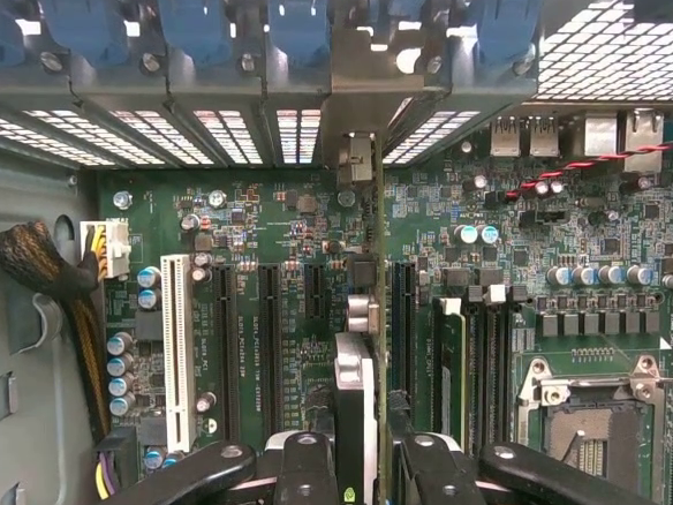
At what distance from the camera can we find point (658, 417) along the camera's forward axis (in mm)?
225

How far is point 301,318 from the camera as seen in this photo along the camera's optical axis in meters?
0.210

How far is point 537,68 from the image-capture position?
10.4cm

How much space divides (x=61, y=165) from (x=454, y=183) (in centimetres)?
16.9

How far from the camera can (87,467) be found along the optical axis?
0.638 feet

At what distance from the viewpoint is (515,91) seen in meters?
0.105

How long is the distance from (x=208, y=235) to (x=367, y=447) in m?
0.121

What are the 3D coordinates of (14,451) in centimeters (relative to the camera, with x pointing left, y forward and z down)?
(10.9, 14.9, 6.7)

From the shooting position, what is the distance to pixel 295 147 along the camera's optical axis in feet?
0.524

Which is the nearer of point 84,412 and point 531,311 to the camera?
point 84,412

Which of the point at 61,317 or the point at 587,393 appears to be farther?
the point at 587,393

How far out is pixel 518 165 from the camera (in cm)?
21.5

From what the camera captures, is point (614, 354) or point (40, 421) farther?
point (614, 354)

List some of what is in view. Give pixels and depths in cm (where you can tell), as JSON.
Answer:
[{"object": "green board", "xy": [250, 227], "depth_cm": 20.7}, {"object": "graphics card", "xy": [354, 377]}]

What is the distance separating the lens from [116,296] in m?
0.203

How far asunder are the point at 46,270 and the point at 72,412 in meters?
0.082

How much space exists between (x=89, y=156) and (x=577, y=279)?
8.62 inches

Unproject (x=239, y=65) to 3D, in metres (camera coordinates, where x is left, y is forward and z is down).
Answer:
(0.021, 0.098, -0.040)
